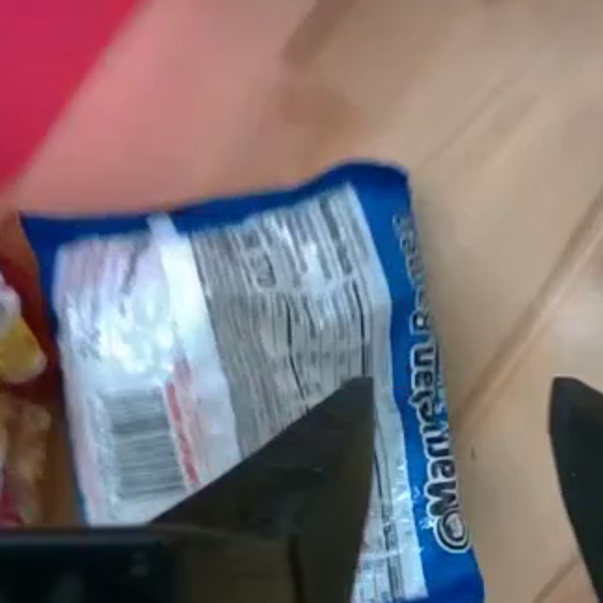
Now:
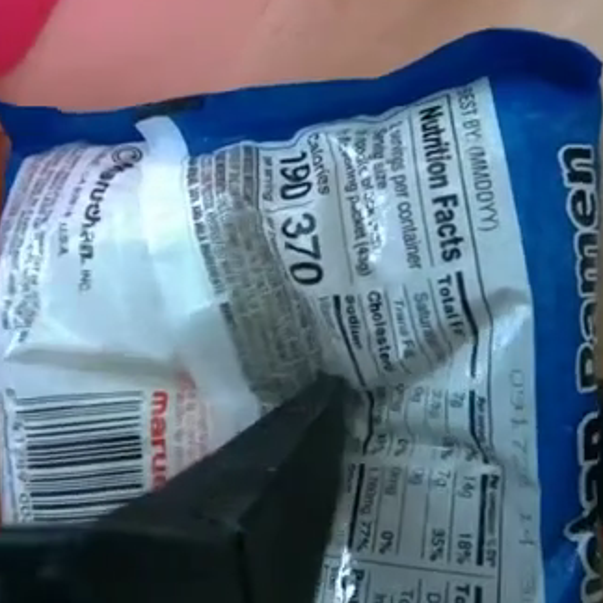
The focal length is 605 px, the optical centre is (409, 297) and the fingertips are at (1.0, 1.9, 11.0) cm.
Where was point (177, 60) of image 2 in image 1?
[151, 173]
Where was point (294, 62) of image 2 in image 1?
[235, 172]
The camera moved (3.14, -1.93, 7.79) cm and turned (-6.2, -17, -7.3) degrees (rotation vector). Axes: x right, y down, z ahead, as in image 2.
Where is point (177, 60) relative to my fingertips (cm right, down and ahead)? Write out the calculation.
In image 1: (151, 173)
Lens distortion: small
Corrected for the turn = (151, 173) rotated by (6.2, 17, 7.3) degrees = (360, 95)
Parallax in x = 360 - 177 = 183 px
Pixels from centre = 360 - 409 = -49 px
Depth = (focal length · move right - pixels from centre · move ahead) / parallax = (605 · 3.14 - (-49) · 7.79) / 183 = (1899.7 - (-381.71)) / 183 = 2281.41 / 183 = 12.5 cm
Right of the camera = (x - centre x) · depth / focal length = (177 - 409) · 12.5 / 605 = -4.8 cm
Down from the camera = (y - centre y) · depth / focal length = (60 - 297) · 12.5 / 605 = -4.9 cm
Offset = (right, down, depth) - fingertips = (-4.8, -4.9, 12.5) - (1.0, 1.9, 11.0) = (-5.8, -6.8, 1.5) cm
Between the fingers? no
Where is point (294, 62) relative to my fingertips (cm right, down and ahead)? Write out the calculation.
In image 1: (235, 172)
Lens distortion: small
Corrected for the turn = (235, 172) rotated by (6.2, 17, 7.3) degrees = (438, 98)
Parallax in x = 438 - 294 = 144 px
Pixels from centre = 438 - 409 = 29 px
Depth = (focal length · move right - pixels from centre · move ahead) / parallax = (605 · 3.14 - 29 · 7.79) / 144 = (1899.7 - 225.91) / 144 = 1673.79 / 144 = 11.6 cm
Right of the camera = (x - centre x) · depth / focal length = (294 - 409) · 11.6 / 605 = -2.2 cm
Down from the camera = (y - centre y) · depth / focal length = (62 - 297) · 11.6 / 605 = -4.5 cm
Offset = (right, down, depth) - fingertips = (-2.2, -4.5, 11.6) - (1.0, 1.9, 11.0) = (-3.2, -6.4, 0.6) cm
Between the fingers? no
